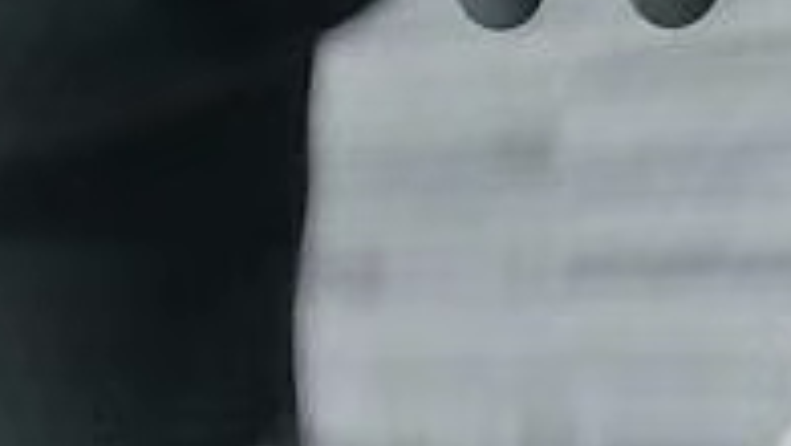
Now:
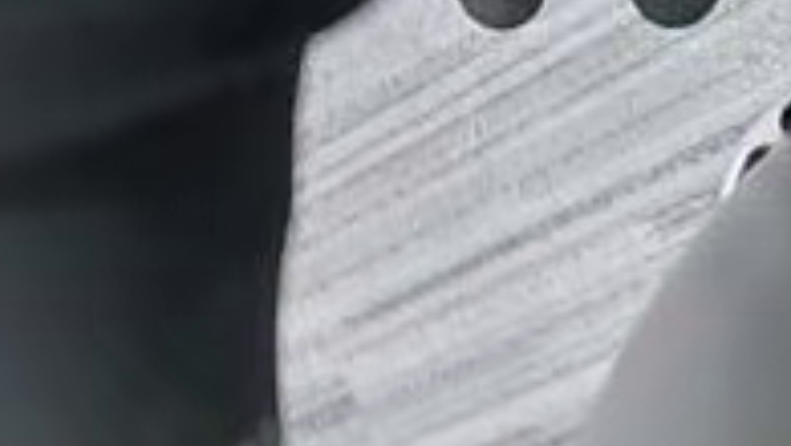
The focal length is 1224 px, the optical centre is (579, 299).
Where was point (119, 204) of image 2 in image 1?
on the gripper
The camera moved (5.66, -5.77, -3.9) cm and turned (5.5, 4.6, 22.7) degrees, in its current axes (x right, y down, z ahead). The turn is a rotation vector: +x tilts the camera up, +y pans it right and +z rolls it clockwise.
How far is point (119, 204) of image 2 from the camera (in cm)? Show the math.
Same point in image 1: it moves with the camera, so can't triangulate
Depth by eye ≈ 6.1 cm
